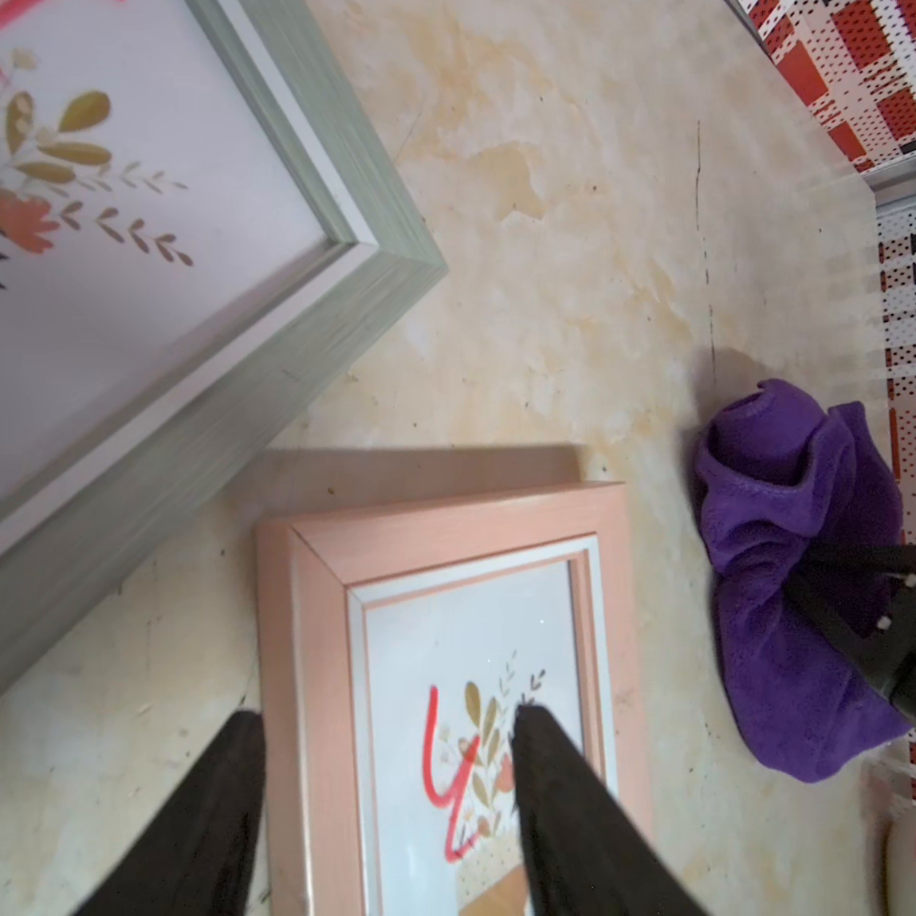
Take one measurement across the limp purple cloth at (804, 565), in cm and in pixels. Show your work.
Real span: about 19.1 cm
Edge pixels: (790, 383), (821, 778)
Span in pixels = sqrt((821 - 790)^2 + (778 - 383)^2) = 396 px
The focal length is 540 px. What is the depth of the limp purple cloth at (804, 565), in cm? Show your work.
Depth = focal length * real span / span in pixels = 540 * 19.1 / 396 = 26.0 cm
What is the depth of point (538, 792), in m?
0.080
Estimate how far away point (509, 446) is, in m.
0.198
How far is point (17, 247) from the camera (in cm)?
11.3
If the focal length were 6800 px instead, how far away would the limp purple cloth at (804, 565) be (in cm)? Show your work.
Depth = focal length * real span / span in pixels = 6800 * 19.1 / 396 = 328.0 cm
